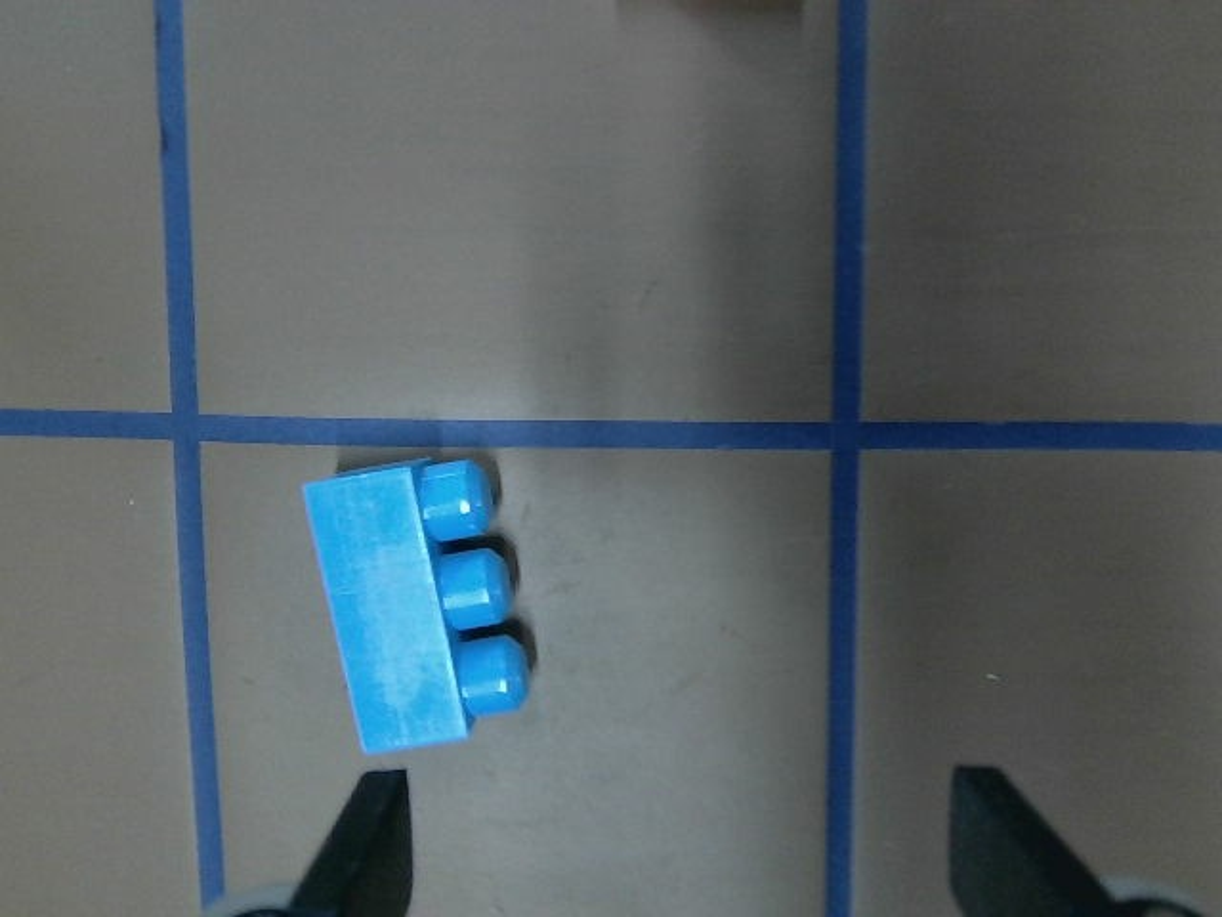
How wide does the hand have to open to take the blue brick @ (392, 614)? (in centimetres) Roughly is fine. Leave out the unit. 6
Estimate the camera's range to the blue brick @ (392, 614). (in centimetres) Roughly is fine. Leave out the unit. 29
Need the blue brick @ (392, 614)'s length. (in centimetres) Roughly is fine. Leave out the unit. 10
